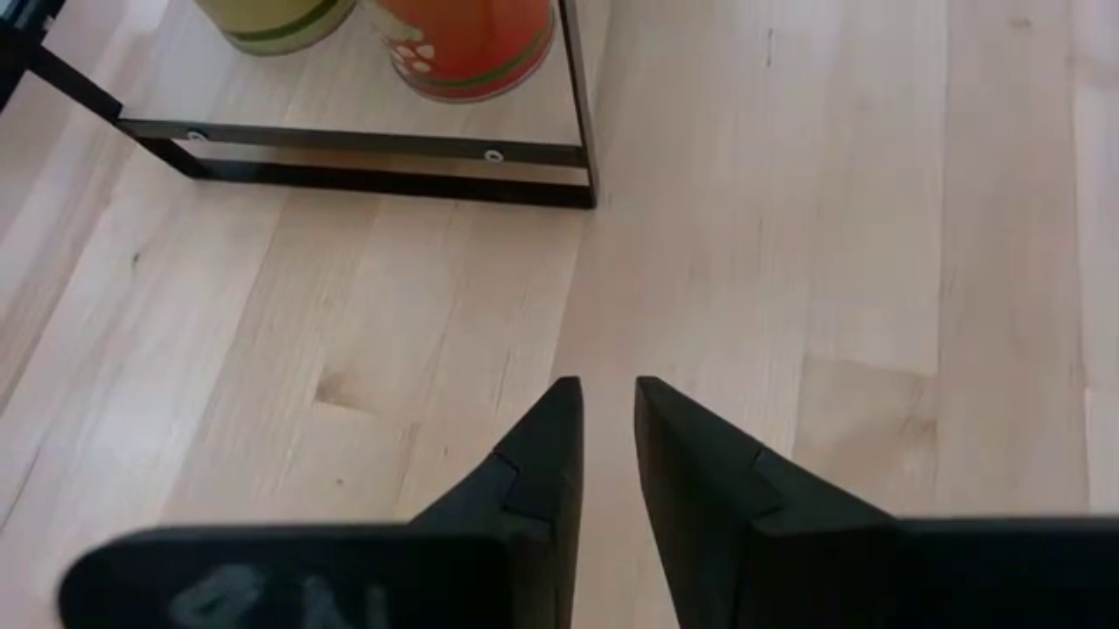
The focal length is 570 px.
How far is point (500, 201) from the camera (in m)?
0.25
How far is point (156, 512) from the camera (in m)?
0.23
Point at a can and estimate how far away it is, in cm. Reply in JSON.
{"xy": [467, 44], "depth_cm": 18.8}
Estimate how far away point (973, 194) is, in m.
0.23
